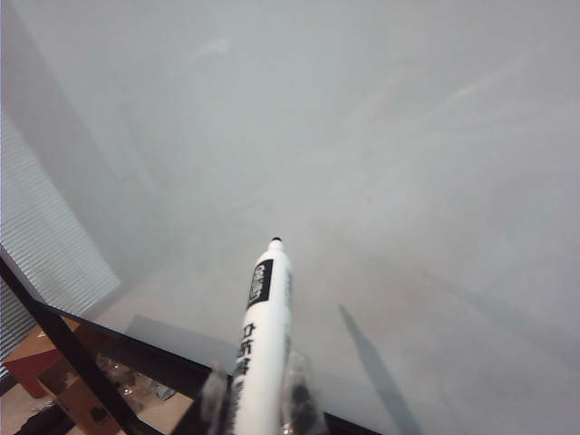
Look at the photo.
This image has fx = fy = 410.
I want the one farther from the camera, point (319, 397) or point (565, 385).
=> point (319, 397)
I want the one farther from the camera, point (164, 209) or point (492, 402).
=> point (164, 209)
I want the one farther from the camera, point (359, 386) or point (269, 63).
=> point (359, 386)
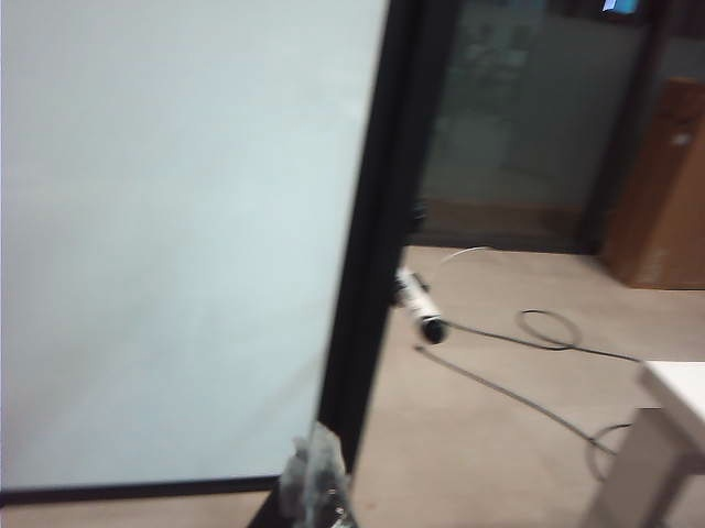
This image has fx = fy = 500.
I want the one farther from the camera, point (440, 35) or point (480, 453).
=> point (480, 453)
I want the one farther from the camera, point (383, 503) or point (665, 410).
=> point (383, 503)
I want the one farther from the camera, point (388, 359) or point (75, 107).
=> point (388, 359)
